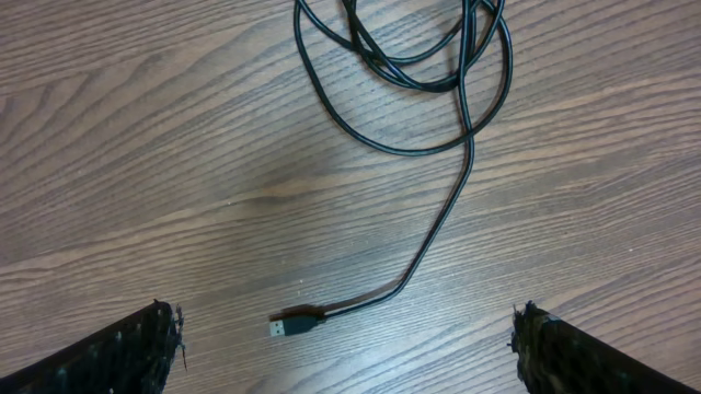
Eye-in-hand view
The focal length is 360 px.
Compute the depth of the spot at <546, 213> in camera coordinates. (Unit: mm) Answer in a sentence.
=> The distance between the lens and the spot at <546, 213> is 300 millimetres.
Is the spot at <402, 29> more remote from the camera than the spot at <91, 349>?
=> Yep
Tell me how far into the scene the spot at <509, 332> sits, measured from the camera. (Unit: mm) Answer in a sentence.
=> The estimated depth of the spot at <509, 332> from the camera is 320 millimetres.
Report the point-to-point distance between the spot at <103, 142> and the spot at <369, 220>. (Unit: mm) Answer in a sentence.
=> The spot at <369, 220> lies at a distance from the spot at <103, 142> of about 217 millimetres.
Tell me the distance from the viewpoint to the spot at <369, 220>. (Unit: mm) Answer in a sentence.
=> The distance from the camera to the spot at <369, 220> is 294 millimetres.
Judge whether the spot at <103, 142> lies more than 200 millimetres away from the camera.
=> Yep
i need the depth for the spot at <675, 253>
(Unit: mm) Answer in a sentence.
=> The z-distance from the camera to the spot at <675, 253> is 312 millimetres.
